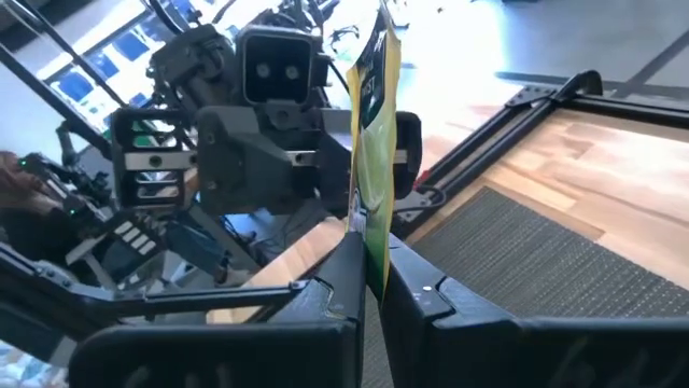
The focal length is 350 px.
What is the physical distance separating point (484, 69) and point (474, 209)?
2551 millimetres

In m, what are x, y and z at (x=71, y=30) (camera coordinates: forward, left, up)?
(3.171, 2.467, 1.496)

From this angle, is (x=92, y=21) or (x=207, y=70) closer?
(x=207, y=70)

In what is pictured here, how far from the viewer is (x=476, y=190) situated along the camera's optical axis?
556 mm

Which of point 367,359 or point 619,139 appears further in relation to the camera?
point 619,139

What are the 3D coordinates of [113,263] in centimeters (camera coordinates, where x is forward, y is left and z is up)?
(163.5, 107.2, -32.7)

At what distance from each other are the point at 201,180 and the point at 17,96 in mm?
3598

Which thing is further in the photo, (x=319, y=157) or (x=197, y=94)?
(x=197, y=94)

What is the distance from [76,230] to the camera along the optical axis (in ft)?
5.109

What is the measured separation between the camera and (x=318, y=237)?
668 mm

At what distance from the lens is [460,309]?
62mm

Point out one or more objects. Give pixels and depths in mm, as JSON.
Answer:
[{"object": "yellow tea sachet", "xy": [375, 119], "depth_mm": 96}]

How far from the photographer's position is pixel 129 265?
5.321 feet

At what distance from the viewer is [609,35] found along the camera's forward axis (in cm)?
220.3

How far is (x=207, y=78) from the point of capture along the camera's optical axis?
249 millimetres

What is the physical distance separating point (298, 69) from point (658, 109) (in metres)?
0.524

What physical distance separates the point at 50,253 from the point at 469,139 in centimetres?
190.0

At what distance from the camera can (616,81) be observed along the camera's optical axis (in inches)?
73.92
